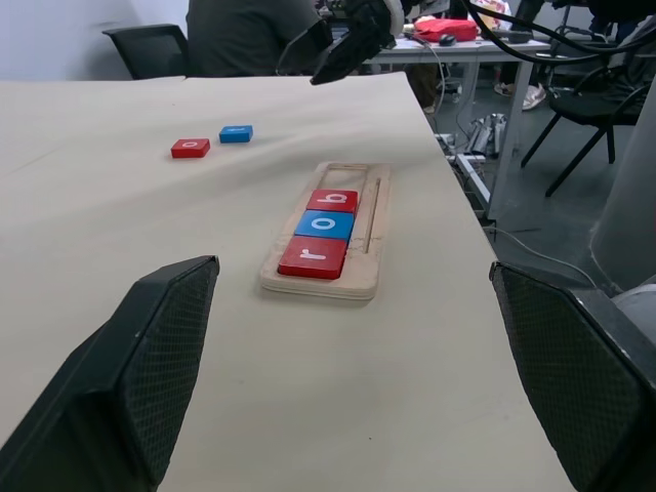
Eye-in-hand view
[INFO] line length the surface at (363, 420) to the seated person at (251, 36) (centimeters): 105
[INFO] the seated person at (251, 36) z distance from camera (centimeters): 100
[INFO] the surface at (448, 432) vs the surface at (606, 354) depth delta (centimeters): 9
[INFO] sensor-to-surface at (584, 299) distance (centimeters): 7
[INFO] the surface at (570, 463) vs the surface at (363, 420) farther: surface at (363, 420)
[INFO] direct distance the surface at (584, 299)–the surface at (163, 365) (centimeters): 7
[INFO] depth reading for the surface at (163, 365) (centimeters): 7
